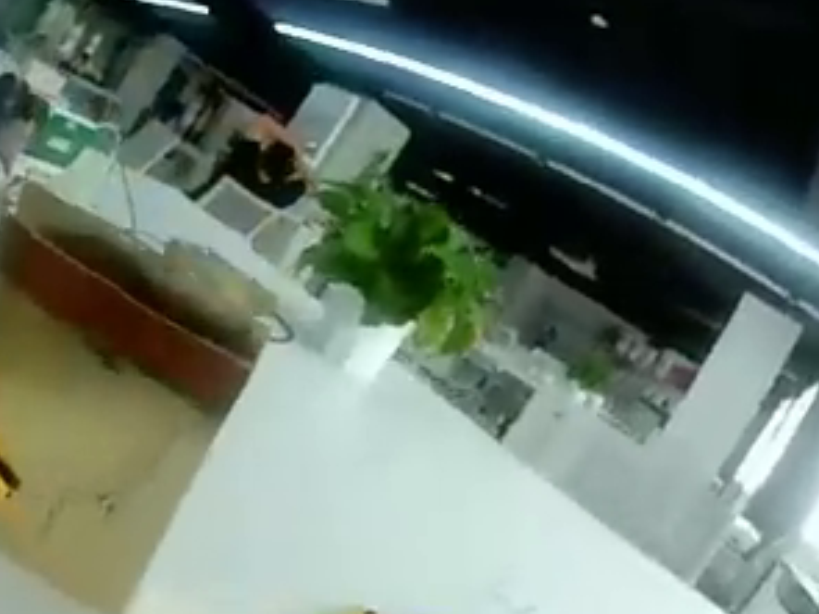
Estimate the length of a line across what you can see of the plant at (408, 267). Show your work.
Real span ≈ 34.6 cm
Edges: (322, 190), (481, 333)
Apparent span = √((481 − 322)² + (333 − 190)²) = 214 px
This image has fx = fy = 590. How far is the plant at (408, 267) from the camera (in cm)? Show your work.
Depth = focal length × real span / apparent span = 590 × 34.6 / 214 = 95.4 cm
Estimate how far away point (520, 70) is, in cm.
398.0
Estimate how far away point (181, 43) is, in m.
5.41
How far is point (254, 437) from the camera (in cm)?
53.8
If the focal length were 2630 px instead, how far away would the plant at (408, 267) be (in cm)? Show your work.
Depth = focal length × real span / apparent span = 2630 × 34.6 / 214 = 425.2 cm
